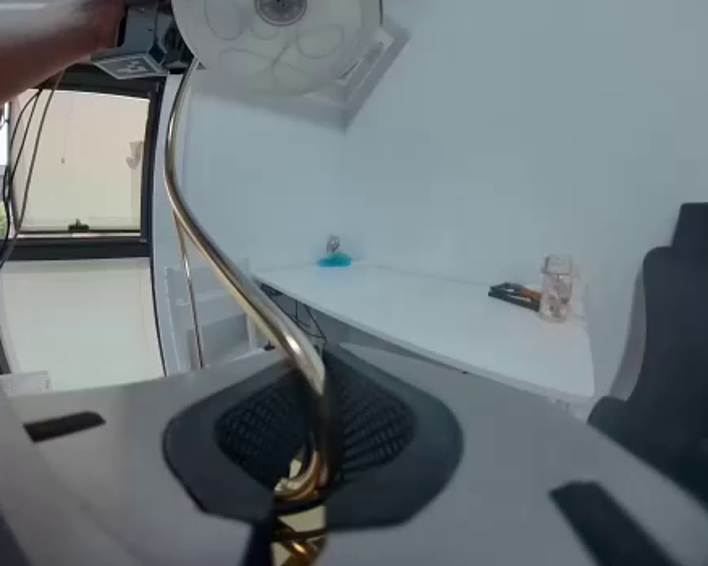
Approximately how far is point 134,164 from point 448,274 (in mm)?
1407

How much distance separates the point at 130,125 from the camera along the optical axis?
618mm

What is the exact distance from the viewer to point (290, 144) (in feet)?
3.21

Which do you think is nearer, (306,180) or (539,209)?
(539,209)

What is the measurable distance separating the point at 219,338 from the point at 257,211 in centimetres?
55.8

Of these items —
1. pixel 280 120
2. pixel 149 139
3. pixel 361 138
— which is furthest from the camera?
pixel 361 138

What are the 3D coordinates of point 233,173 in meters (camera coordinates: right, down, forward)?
(-0.487, -0.434, 0.844)

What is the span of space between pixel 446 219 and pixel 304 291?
0.63 metres

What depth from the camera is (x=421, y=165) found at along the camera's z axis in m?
0.96

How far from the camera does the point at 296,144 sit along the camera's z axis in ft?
3.28

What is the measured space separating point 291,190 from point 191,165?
46.4 cm

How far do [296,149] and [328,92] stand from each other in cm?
40.6

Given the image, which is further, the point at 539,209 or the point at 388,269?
the point at 388,269

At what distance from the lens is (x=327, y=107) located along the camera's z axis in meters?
1.06

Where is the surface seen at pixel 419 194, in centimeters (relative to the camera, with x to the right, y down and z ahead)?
(29.1, -37.0, 100.5)

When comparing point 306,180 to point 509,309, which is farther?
point 306,180

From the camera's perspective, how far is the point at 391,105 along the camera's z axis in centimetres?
96.8

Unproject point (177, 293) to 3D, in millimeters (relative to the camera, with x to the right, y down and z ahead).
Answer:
(-547, 55, 654)

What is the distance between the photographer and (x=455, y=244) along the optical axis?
957 mm

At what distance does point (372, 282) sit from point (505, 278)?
490mm

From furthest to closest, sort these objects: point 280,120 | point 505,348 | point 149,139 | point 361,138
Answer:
1. point 361,138
2. point 280,120
3. point 149,139
4. point 505,348

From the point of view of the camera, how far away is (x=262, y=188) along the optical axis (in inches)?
37.41

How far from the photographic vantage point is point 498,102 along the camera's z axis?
0.69 metres
